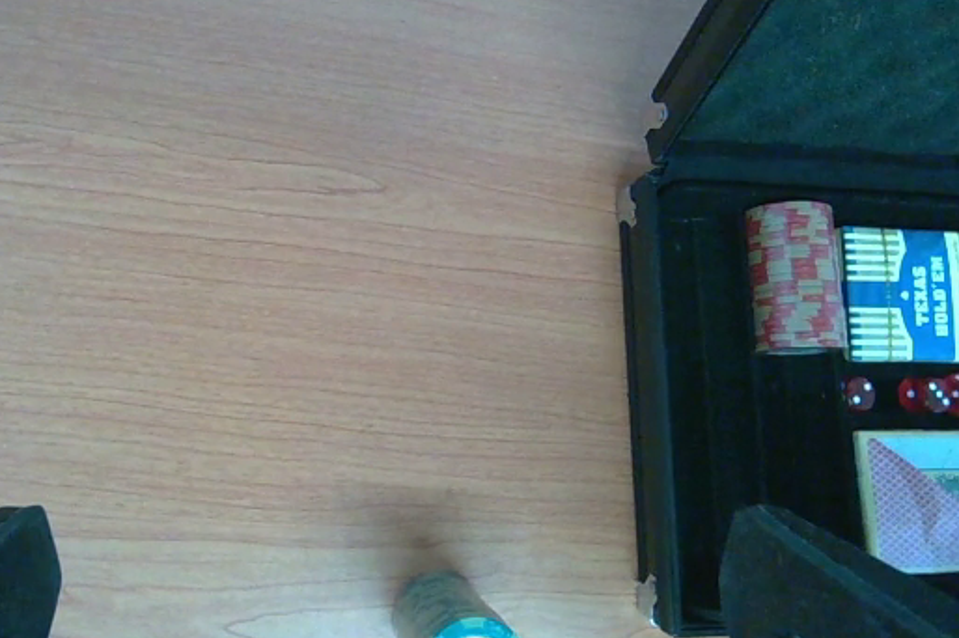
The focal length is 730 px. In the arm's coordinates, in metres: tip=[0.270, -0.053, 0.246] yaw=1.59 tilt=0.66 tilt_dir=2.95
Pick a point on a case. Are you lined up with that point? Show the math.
Case: pixel (825, 79)
Going straight down, the gripper lands at: (308, 476)
Gap right in the picture ≈ 0.205 m
Gap up in the picture ≈ 0.160 m
Picture right, in the arm's axes = (cos(yaw), sin(yaw)) = (cos(1.59), sin(1.59)) = (-0.019, 1.000)
Picture up, in the arm's axes = (-sin(yaw), cos(yaw)) = (-1.000, -0.019)
Move = gap right × picture right + gap up × picture up = 0.205 × (-0.019, 1.000) + 0.160 × (-1.000, -0.019) = (-0.164, 0.202) m
New position = tip + move = (0.270, -0.053) + (-0.164, 0.202) = (0.106, 0.149) m
Distance to move = √((-0.164)² + 0.202²) = 0.260 m
Lined up (within 0.02 m)? 0.260 ≥ 0.02, so no
